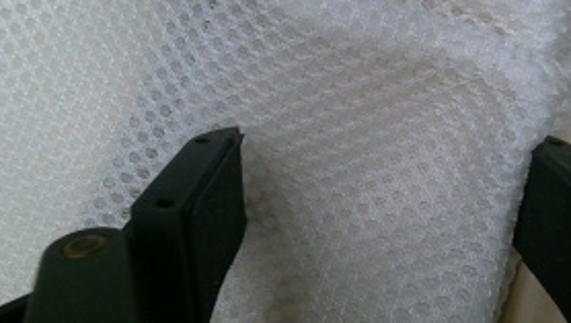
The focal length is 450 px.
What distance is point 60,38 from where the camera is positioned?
5.05 inches

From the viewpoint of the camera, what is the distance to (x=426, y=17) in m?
0.09

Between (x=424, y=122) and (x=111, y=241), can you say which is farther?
(x=424, y=122)

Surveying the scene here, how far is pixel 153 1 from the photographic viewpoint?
5.22 inches

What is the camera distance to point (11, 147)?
13.0cm

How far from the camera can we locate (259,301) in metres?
0.10

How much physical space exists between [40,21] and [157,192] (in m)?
0.08

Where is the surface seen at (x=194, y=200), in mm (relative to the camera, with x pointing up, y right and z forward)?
(-6, -15, 76)

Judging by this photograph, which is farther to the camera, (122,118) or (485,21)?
(122,118)

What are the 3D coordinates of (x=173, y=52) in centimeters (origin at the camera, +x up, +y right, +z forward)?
(2.7, -2.8, 11.6)

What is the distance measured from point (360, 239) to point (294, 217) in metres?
0.02

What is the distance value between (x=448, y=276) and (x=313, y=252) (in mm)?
30

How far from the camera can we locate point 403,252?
0.09 metres

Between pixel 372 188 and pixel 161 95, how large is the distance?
0.06 m

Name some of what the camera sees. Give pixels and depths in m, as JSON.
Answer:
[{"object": "cloth", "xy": [370, 108], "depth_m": 0.099}]

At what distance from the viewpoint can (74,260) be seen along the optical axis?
0.07m

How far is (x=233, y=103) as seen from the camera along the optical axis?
109 millimetres
